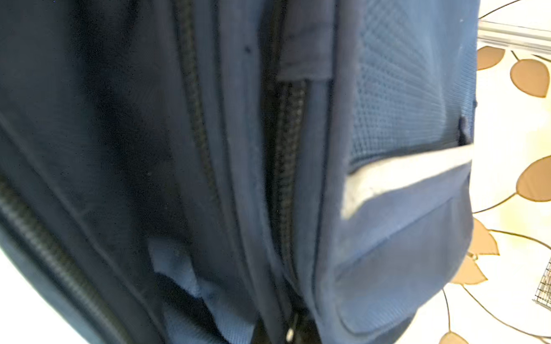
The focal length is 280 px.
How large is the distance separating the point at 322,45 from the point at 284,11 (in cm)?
1.1

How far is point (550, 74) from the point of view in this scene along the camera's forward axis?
583 millimetres

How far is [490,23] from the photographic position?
63.0 cm

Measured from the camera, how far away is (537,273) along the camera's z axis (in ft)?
1.749

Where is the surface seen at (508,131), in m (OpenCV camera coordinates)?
(0.525, -0.084, 0.601)

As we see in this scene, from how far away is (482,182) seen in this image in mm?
608

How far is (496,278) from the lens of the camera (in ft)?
1.849

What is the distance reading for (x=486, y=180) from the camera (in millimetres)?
605

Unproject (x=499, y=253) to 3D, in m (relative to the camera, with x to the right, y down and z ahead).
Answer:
(0.472, 0.160, 0.569)

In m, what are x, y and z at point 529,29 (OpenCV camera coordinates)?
(0.567, -0.298, 0.589)

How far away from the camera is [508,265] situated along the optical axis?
55.8 cm

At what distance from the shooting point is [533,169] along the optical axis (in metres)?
0.567

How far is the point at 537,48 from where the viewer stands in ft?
1.951
